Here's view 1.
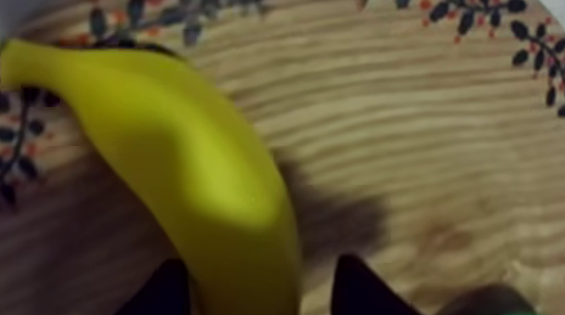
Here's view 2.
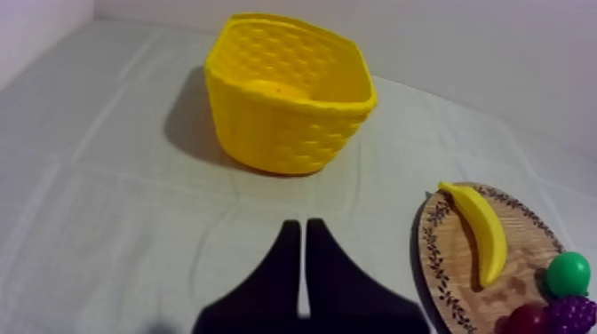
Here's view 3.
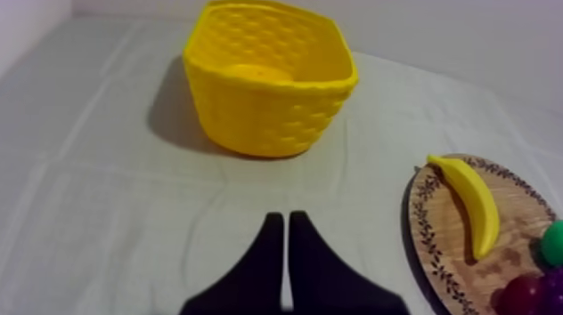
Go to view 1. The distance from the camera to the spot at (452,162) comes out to 0.169 m.
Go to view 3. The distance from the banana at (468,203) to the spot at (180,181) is 0.353 m.
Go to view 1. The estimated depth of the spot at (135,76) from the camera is 0.111 m.
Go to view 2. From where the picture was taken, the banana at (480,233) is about 0.392 m away.
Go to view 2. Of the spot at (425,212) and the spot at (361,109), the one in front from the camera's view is the spot at (361,109).
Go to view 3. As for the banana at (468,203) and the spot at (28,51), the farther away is the spot at (28,51).
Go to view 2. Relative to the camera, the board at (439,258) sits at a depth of 0.363 m.
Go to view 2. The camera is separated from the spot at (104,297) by 0.241 m.
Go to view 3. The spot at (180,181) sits 0.360 m from the camera.
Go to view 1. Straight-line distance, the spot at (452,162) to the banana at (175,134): 0.107 m.
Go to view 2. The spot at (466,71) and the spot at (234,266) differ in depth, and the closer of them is the spot at (234,266).
